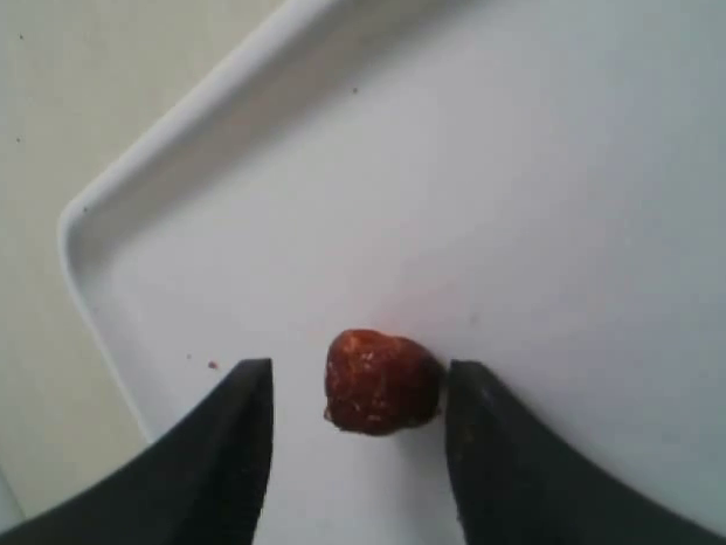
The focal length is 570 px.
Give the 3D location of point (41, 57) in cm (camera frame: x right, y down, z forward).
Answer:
(-10.3, -6.9, 18.3)

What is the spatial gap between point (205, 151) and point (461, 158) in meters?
0.074

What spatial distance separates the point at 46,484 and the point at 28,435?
0.117ft

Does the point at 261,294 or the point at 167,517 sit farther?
the point at 261,294

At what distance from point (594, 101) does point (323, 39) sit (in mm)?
55

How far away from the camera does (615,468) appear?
4.53 inches

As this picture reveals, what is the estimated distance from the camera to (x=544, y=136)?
0.321 ft

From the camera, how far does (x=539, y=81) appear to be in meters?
0.095

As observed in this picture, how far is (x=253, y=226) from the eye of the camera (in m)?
0.151

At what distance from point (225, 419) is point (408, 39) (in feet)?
0.243

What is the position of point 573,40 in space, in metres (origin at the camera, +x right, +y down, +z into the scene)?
(0.033, -0.036, 0.089)

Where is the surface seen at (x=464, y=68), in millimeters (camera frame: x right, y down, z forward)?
(18, -36, 102)

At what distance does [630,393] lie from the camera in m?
0.107

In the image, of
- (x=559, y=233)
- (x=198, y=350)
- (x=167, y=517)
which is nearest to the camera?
(x=167, y=517)

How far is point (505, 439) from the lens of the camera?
8.7 cm

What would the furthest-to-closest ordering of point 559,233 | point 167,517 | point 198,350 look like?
point 198,350 → point 559,233 → point 167,517

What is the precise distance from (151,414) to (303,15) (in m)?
0.162

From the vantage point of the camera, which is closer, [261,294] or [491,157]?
[491,157]

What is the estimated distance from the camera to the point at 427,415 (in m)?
0.124

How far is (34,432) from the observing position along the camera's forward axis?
0.326 meters

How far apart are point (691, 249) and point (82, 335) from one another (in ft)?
0.745

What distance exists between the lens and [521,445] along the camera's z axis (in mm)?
85

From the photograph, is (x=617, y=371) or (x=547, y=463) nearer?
(x=547, y=463)
